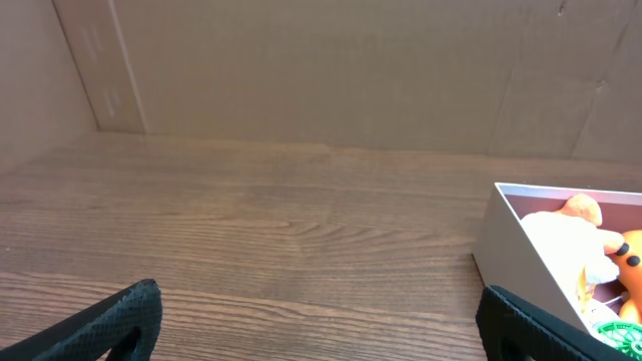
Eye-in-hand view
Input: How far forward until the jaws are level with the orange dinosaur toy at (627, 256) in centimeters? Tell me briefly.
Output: Something like 16.5 cm.
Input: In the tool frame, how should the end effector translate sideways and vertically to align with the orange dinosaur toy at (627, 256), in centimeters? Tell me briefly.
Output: Go 27.9 cm to the right and 11.8 cm down.
